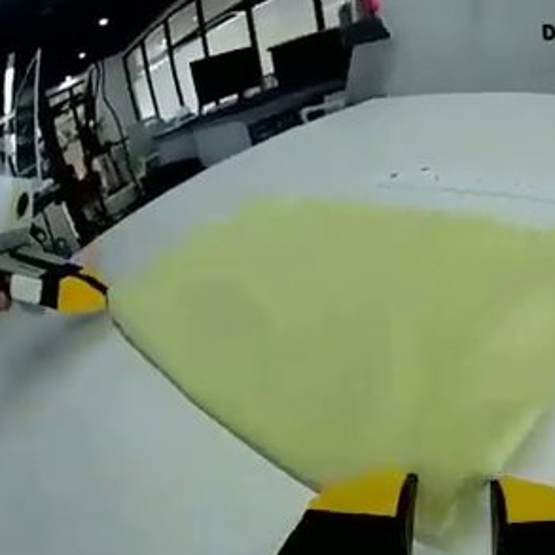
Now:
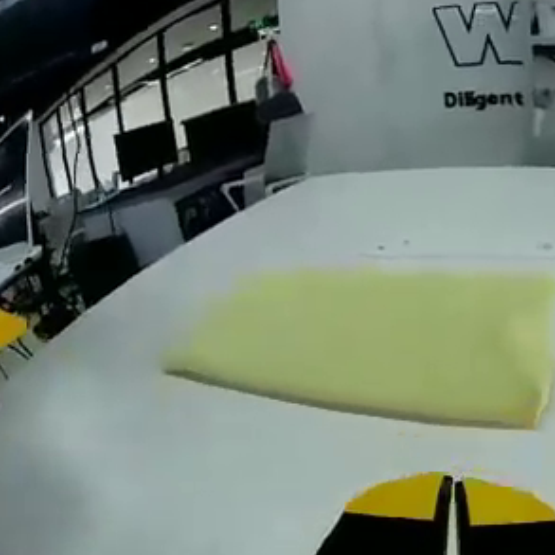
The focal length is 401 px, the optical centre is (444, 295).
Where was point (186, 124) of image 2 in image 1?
[272, 50]
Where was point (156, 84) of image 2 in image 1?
[242, 14]
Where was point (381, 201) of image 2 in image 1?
[429, 124]
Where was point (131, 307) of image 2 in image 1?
[123, 241]
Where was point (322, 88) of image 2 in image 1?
[409, 13]
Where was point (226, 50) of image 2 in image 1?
out of view
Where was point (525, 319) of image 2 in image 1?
[534, 312]
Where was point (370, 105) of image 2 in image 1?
[462, 32]
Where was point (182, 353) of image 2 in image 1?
[116, 303]
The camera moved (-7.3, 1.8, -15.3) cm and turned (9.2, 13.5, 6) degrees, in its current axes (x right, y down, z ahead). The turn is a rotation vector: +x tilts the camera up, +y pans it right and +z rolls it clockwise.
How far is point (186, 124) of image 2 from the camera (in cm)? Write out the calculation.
Match in image 1: (272, 50)
Lens distortion: too large to triangulate
Depth: about 303.0 cm
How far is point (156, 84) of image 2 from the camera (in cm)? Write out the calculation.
Match in image 1: (242, 14)
Lens distortion: too large to triangulate
Depth: about 313.8 cm
